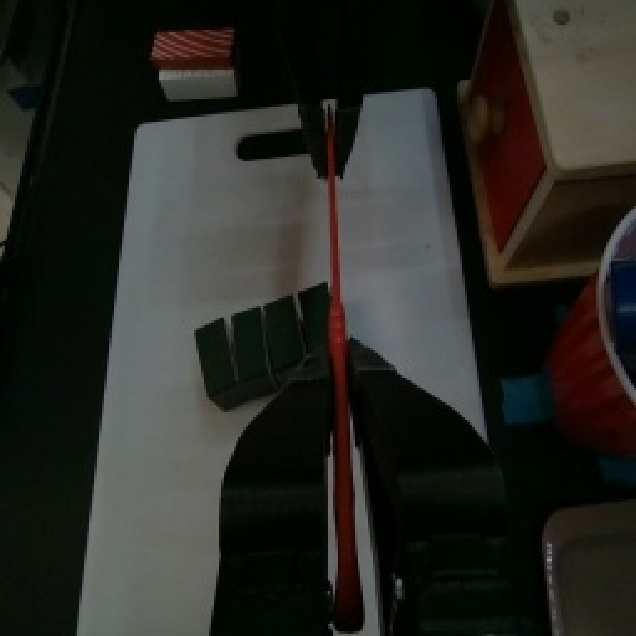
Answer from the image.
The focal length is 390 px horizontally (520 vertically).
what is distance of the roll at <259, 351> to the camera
approximately 262 mm
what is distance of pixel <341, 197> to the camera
approximately 342 mm
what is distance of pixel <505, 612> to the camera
approximately 64 mm
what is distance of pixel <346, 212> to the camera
approximately 338 mm
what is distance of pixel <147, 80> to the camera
approximately 410 mm
